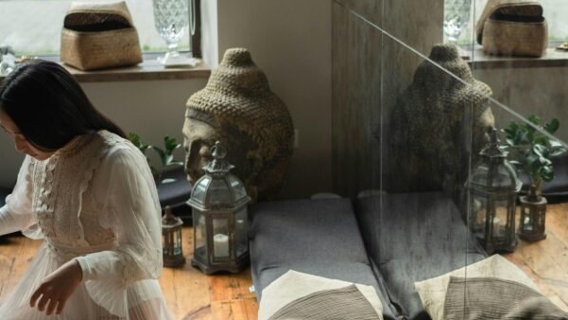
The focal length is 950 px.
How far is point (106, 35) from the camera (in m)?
4.074
